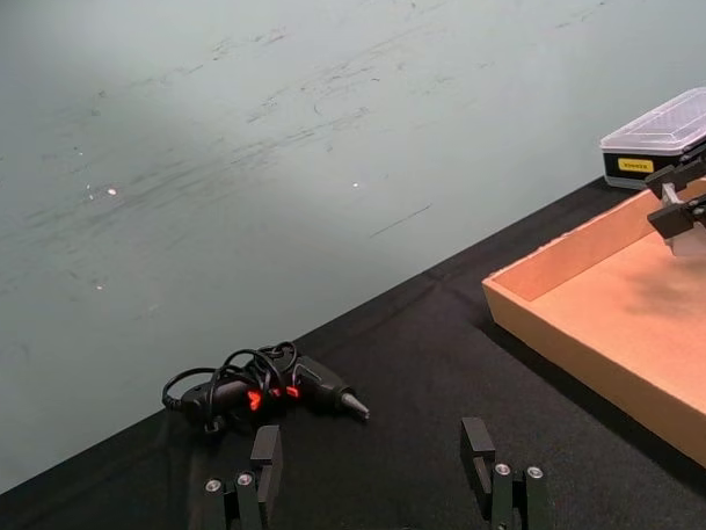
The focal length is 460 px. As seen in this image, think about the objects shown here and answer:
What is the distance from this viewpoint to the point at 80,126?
22.78 inches

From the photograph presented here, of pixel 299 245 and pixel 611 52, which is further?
pixel 611 52

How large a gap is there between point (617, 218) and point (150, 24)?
57.5cm

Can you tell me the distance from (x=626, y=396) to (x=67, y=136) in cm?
65.5

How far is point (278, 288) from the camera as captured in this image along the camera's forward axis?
72.9 cm

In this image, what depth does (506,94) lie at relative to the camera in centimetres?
74.0

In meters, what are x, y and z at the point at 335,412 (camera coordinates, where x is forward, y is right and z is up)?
(0.341, -0.013, -0.109)

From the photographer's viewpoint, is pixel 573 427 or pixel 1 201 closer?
pixel 573 427

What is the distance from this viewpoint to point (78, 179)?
0.597 metres

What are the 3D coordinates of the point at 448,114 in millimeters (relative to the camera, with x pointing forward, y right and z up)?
(721, 151, 240)

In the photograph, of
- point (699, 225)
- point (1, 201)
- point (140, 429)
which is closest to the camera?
point (699, 225)

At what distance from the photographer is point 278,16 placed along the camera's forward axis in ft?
1.986

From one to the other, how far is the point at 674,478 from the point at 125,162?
64.7cm

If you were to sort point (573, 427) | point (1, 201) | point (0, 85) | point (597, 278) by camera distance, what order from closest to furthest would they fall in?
point (573, 427), point (597, 278), point (0, 85), point (1, 201)

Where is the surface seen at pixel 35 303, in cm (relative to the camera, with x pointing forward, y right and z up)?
(62.9, -44.1, -5.3)

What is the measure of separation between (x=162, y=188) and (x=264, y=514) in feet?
1.875

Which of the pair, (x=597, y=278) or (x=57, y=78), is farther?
(x=57, y=78)

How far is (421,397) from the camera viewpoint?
0.324 meters

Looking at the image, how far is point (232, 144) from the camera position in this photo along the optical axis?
2.099 ft

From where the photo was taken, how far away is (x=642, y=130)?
1.516 feet

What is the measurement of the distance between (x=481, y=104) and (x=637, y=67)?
316 mm

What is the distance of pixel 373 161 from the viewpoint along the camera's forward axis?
70.9cm

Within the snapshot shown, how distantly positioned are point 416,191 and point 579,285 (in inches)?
16.42
